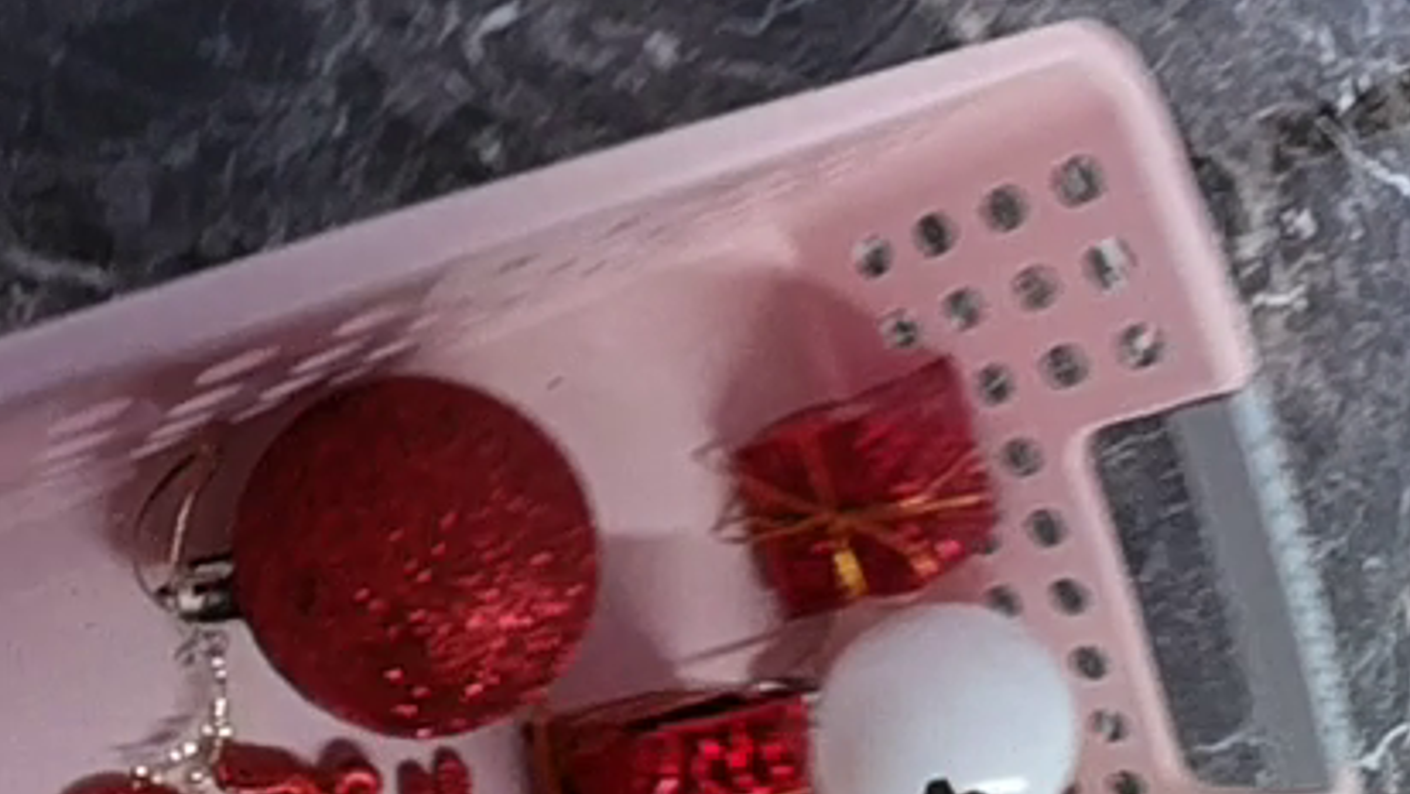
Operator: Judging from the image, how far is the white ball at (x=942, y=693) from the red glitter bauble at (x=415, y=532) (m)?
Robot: The real-world distance between the white ball at (x=942, y=693) and the red glitter bauble at (x=415, y=532) is approximately 0.094 metres.
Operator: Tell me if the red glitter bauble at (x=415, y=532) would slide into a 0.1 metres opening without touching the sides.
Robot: Yes
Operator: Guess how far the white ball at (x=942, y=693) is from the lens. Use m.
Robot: The white ball at (x=942, y=693) lies at roughly 0.176 metres from the camera.
